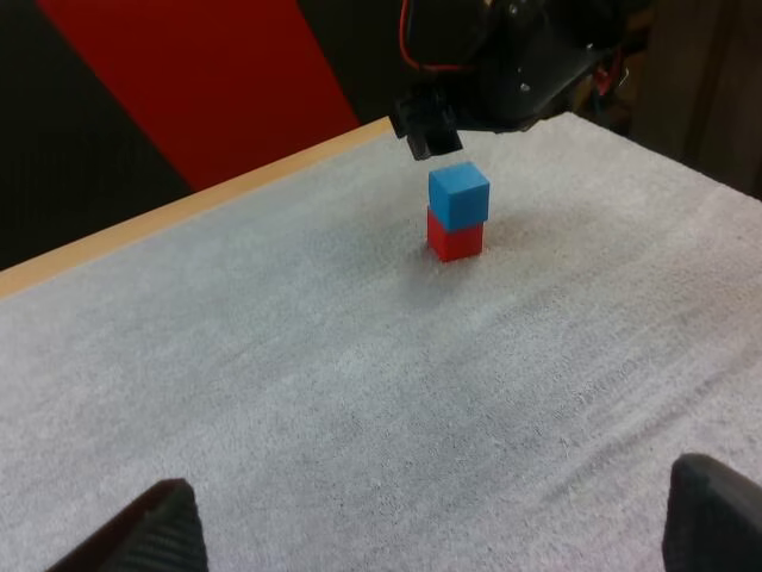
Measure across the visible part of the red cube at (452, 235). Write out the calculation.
Real size ≈ 4.9 cm
Opposite edges: (428, 235), (481, 235)
Size in pixels = 481 − 428 = 53 px
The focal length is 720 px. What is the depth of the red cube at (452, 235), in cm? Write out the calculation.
Distance from the camera = focal length × real size ÷ size in pixels = 720 × 4.9 ÷ 53 = 66.6 cm
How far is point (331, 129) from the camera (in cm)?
119.5
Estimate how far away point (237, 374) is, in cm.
56.0
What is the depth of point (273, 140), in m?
1.138
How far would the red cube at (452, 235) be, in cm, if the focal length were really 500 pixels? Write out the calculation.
Distance from the camera = focal length × real size ÷ size in pixels = 500 × 4.9 ÷ 53 = 46.2 cm
